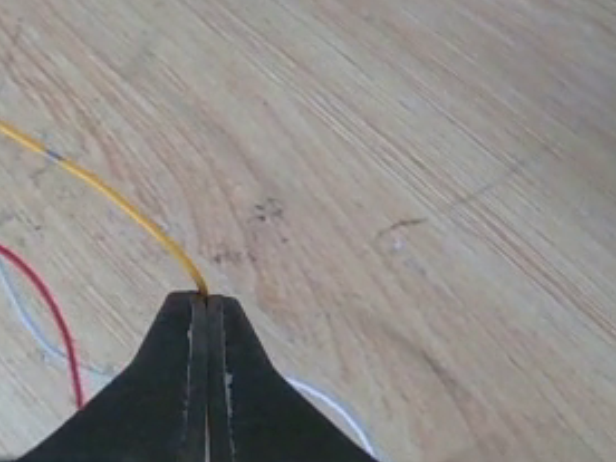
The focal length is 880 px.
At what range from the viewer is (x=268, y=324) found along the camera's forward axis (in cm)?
28.1

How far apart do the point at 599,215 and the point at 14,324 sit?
0.193 meters

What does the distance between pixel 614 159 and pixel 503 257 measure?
4.4 centimetres

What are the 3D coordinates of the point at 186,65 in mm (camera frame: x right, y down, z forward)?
(-42, -57, 297)

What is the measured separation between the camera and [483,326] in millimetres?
270

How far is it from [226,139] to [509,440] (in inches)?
5.08

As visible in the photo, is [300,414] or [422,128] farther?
[422,128]

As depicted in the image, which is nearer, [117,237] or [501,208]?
[501,208]

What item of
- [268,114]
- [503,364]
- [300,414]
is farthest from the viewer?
[268,114]

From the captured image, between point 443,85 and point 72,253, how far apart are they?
0.444 feet

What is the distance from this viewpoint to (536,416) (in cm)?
26.4

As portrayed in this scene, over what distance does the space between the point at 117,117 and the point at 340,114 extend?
78 millimetres

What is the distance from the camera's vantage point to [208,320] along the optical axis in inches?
4.98

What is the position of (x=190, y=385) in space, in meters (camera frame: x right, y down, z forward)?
(-0.014, 0.018, 0.101)

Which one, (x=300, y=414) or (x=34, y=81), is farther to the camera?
(x=34, y=81)

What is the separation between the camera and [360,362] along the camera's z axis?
275 mm

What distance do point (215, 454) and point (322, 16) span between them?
0.228m

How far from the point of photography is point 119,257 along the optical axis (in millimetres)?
293

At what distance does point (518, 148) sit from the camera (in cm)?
27.4

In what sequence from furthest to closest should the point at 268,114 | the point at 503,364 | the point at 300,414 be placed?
the point at 268,114 → the point at 503,364 → the point at 300,414

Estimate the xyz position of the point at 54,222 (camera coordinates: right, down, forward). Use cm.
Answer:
(-8.8, -0.3, 29.9)

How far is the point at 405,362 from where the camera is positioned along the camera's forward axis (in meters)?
0.272

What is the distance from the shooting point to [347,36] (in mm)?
288
